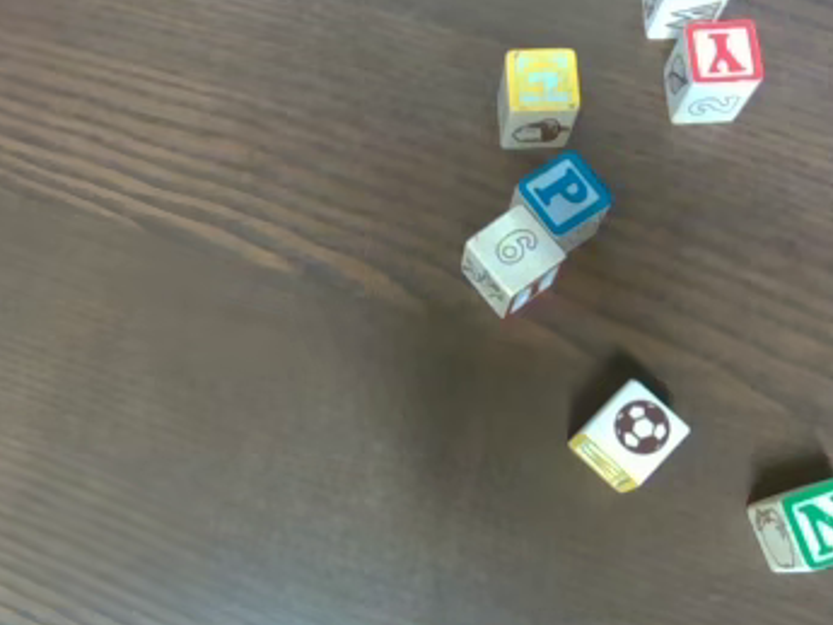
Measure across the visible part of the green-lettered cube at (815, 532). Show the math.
Physical span ≈ 3.1 cm
Edges: (800, 487), (827, 567)
Span in pixels = √((827 − 800)² + (567 − 487)²) = 84 px
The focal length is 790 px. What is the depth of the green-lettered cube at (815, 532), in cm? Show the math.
Depth = focal length × physical span ÷ span in pixels = 790 × 3.1 ÷ 84 = 29.2 cm
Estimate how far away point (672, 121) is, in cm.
35.9
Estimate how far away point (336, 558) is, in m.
0.325
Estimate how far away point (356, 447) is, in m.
0.334
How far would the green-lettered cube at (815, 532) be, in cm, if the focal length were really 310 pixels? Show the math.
Depth = focal length × physical span ÷ span in pixels = 310 × 3.1 ÷ 84 = 11.4 cm
